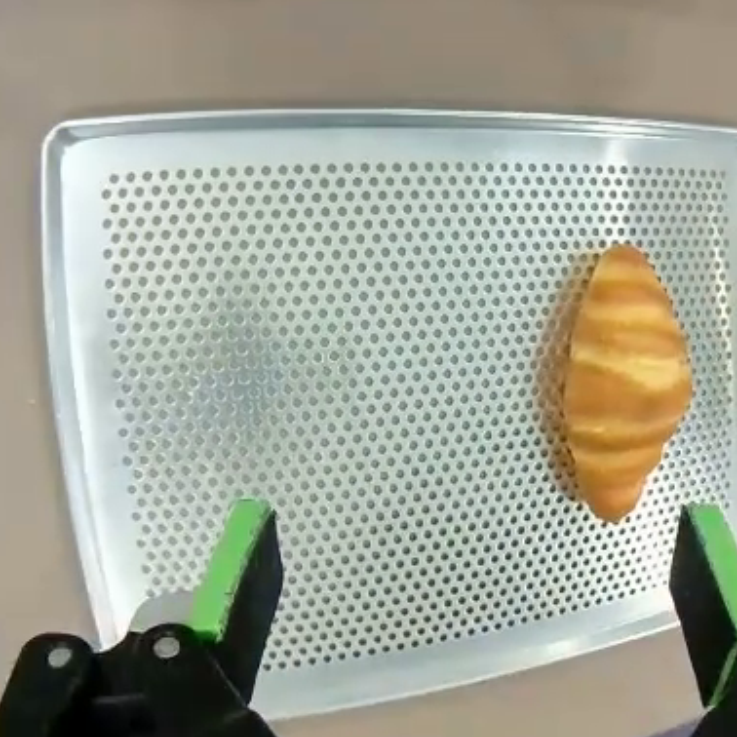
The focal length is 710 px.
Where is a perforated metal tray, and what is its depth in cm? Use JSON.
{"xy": [307, 307], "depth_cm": 33.3}
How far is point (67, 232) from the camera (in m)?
0.291
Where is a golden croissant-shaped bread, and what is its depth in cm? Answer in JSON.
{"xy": [626, 375], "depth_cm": 34.1}
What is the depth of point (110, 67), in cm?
29.5
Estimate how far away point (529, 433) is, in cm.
37.7
